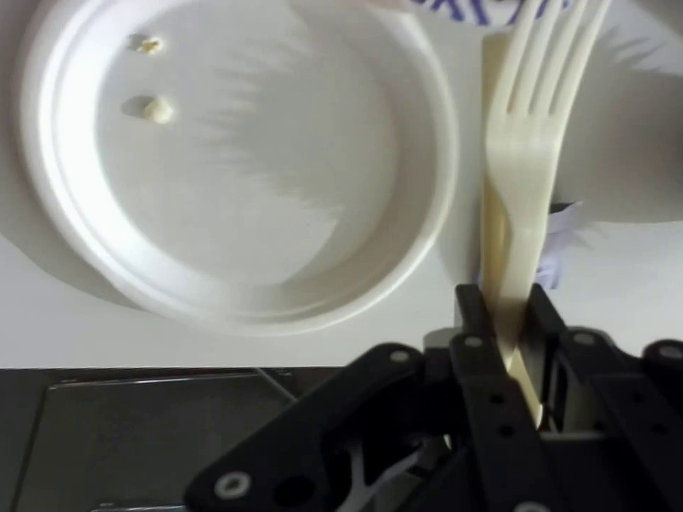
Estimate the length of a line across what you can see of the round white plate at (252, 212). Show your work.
True size ~ 22.5 cm
Edges: (28, 167), (456, 167)
Apparent size = 456 - 28 = 428 px
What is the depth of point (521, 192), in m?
0.148
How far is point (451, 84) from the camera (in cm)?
28.2
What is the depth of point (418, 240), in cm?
31.7
